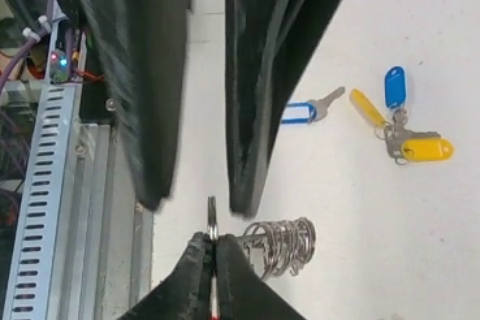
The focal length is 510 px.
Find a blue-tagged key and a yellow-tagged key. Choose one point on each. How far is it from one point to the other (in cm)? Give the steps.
Blue-tagged key: at (396, 77), depth ≈ 50.0 cm
Yellow-tagged key: at (422, 148), depth ≈ 46.9 cm
Offset across the image ≈ 7.4 cm
Depth offset = 50.0 - 46.9 = 3.1 cm
Straight-line distance = sqrt(offset across the image^2 + depth offset^2) = sqrt(7.4^2 + 3.1^2) = 8.0 cm
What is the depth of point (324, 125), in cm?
49.4
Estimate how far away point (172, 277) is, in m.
0.11
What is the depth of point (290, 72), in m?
0.13
